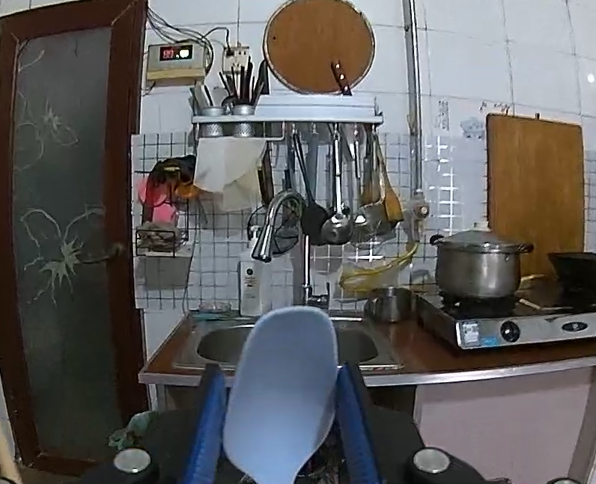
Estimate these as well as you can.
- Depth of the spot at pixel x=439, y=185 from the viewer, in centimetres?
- 149.9 centimetres
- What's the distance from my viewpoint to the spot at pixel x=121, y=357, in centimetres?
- 152.4 centimetres
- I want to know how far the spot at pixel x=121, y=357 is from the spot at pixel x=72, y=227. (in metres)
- 0.498 metres
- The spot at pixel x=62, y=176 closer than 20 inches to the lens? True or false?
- false
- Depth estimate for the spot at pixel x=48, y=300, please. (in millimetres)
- 1523 millimetres
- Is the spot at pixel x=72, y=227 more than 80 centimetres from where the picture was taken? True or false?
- true
